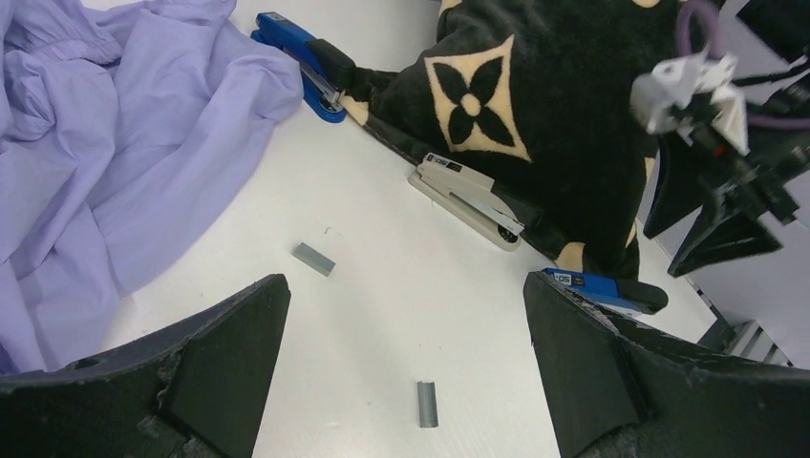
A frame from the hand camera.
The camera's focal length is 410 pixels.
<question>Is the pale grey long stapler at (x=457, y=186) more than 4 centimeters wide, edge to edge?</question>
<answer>yes</answer>
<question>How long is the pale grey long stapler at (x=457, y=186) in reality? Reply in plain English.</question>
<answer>The actual length of the pale grey long stapler at (x=457, y=186) is close to 13.6 centimeters.</answer>
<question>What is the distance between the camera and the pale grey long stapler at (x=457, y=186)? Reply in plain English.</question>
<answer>The distance between the lens and the pale grey long stapler at (x=457, y=186) is 46.0 centimeters.</answer>
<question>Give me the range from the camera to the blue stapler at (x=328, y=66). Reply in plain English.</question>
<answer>The range from the camera to the blue stapler at (x=328, y=66) is 43.7 centimeters.</answer>
